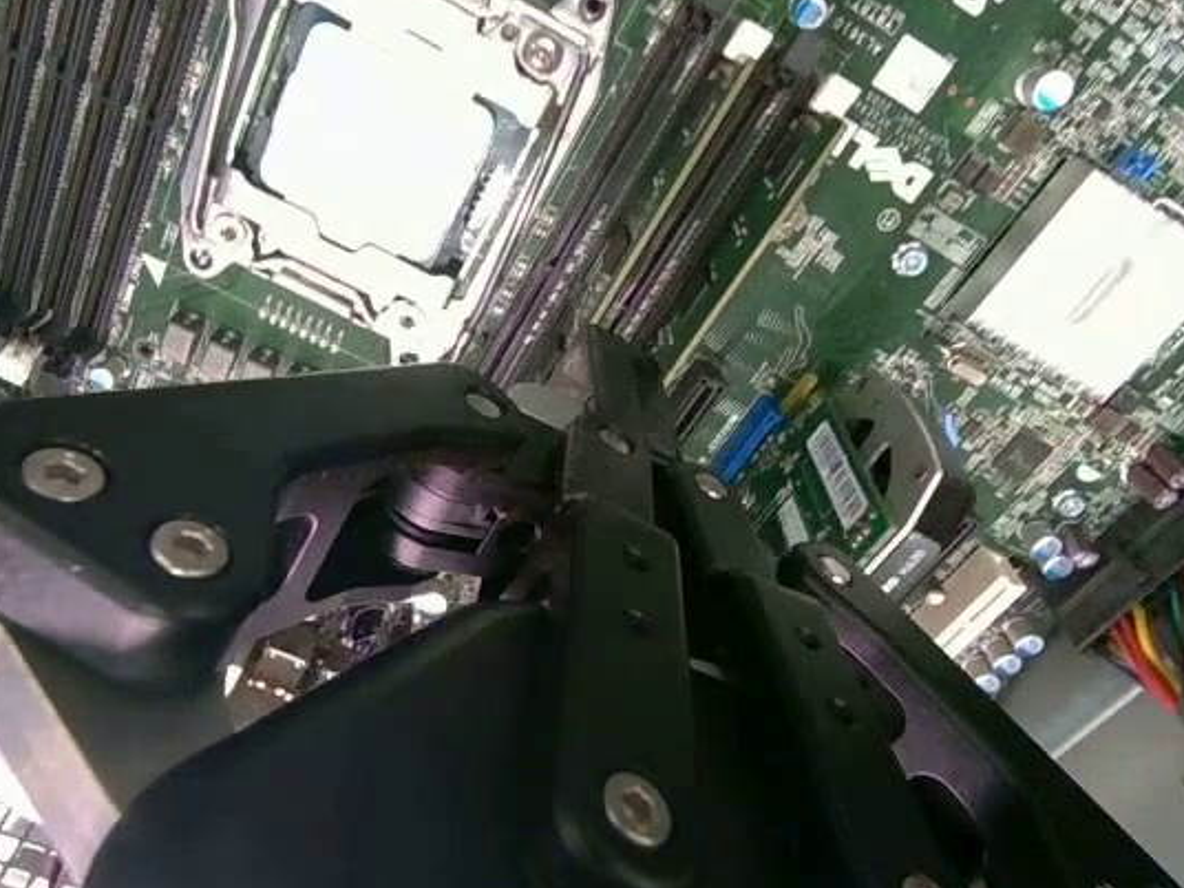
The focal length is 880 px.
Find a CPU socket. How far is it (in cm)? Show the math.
Pixel: (398, 107)
Edge pixels: (214, 85), (546, 186)
Span in pixels = sqrt((546 - 214)^2 + (186 - 85)^2) = 347 px
True span: about 7.6 cm
Depth = focal length * true span / span in pixels = 880 * 7.6 / 347 = 19.3 cm
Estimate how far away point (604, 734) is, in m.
0.07
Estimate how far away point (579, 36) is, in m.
0.18
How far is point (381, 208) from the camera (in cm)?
20.0
